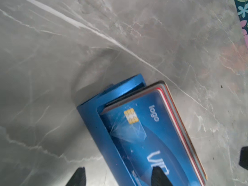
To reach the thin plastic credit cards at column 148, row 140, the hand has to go right.
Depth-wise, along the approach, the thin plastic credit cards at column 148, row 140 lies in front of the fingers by 0.027 m.
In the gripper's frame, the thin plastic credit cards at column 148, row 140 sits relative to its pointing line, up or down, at 0.002 m up.
